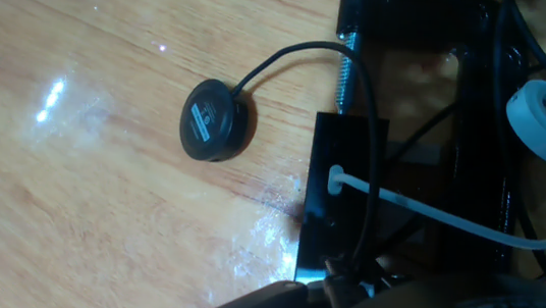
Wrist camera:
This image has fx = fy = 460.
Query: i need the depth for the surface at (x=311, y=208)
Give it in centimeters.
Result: 26.4
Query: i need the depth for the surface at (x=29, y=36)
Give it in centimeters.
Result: 39.6
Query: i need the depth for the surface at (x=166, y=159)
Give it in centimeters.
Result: 36.7
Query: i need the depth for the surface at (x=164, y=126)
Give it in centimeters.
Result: 37.0
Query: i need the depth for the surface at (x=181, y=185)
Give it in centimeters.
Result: 36.3
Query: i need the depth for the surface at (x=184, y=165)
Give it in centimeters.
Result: 36.4
